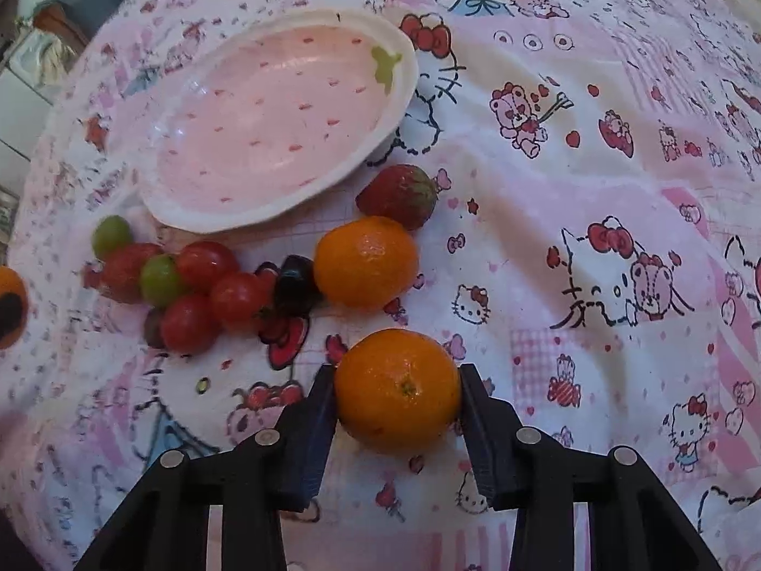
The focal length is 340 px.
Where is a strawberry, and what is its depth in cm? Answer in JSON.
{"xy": [400, 193], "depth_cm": 14.1}
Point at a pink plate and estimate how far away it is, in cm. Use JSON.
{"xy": [286, 108], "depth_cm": 19.6}
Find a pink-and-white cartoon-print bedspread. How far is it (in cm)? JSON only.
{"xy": [632, 248], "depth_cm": 12.6}
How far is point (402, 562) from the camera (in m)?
0.098
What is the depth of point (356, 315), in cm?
14.7
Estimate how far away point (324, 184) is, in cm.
14.7
